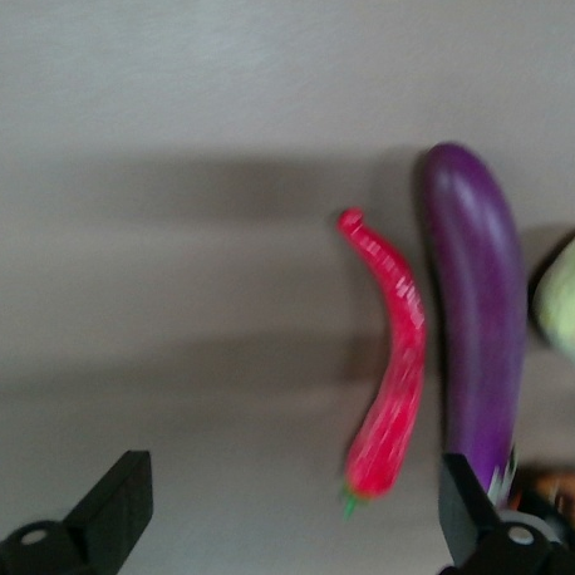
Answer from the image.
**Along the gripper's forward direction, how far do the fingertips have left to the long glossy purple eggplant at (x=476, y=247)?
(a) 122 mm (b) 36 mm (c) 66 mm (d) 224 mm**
c

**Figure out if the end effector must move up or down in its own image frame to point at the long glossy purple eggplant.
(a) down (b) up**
b

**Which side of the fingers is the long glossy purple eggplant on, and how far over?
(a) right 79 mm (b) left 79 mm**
a

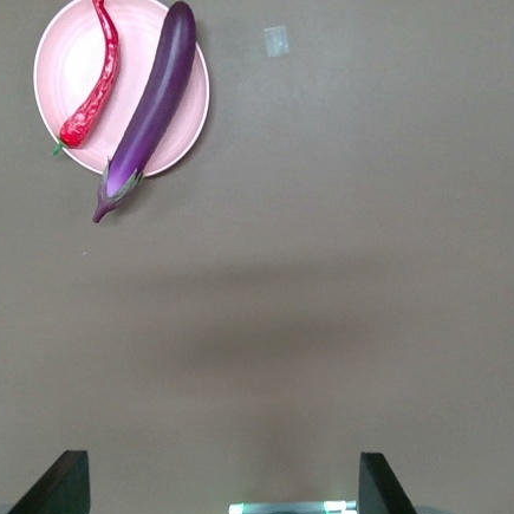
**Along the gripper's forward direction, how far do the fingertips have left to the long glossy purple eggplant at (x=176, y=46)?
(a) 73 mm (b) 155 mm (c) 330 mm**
c

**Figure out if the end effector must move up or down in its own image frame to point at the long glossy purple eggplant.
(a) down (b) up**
b

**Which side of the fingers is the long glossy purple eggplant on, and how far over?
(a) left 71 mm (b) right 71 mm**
a

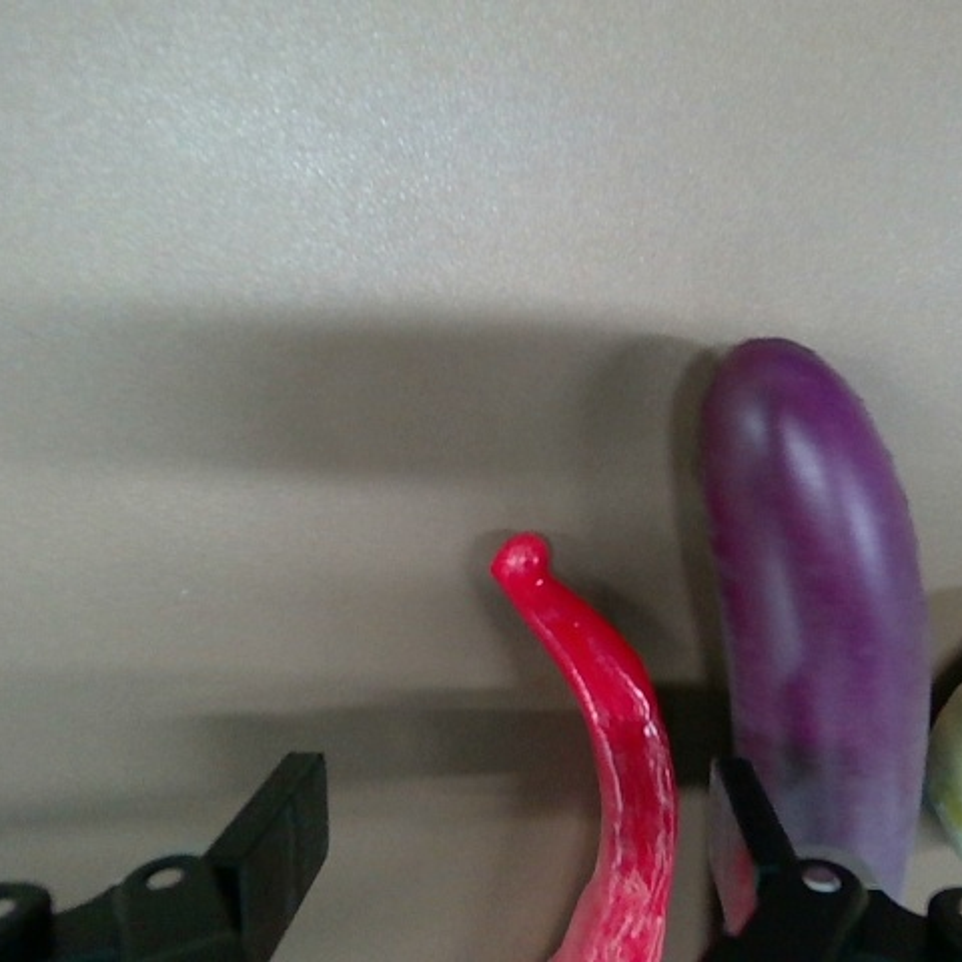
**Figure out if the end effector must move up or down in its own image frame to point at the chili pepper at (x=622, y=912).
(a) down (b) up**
a

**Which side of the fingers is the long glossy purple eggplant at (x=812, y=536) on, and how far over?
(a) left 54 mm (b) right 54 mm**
b

